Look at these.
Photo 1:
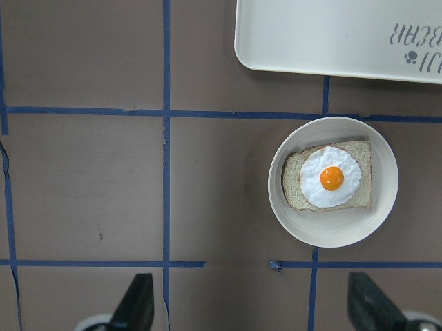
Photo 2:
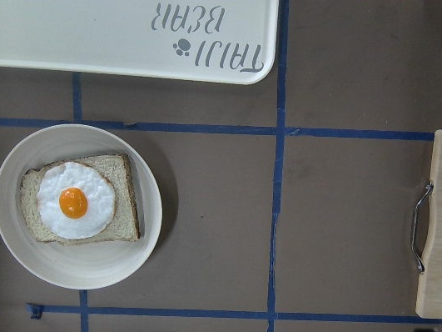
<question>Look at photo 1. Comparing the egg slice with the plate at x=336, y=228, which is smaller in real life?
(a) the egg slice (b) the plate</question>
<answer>(a)</answer>
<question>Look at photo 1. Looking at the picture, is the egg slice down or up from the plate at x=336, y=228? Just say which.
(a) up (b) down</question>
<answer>(a)</answer>
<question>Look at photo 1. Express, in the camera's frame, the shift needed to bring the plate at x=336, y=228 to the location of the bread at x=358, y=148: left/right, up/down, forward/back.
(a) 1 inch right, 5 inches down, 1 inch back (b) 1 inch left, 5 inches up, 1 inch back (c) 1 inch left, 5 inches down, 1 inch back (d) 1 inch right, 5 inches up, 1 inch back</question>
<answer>(d)</answer>
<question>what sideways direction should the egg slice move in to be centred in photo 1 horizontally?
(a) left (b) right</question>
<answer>(a)</answer>
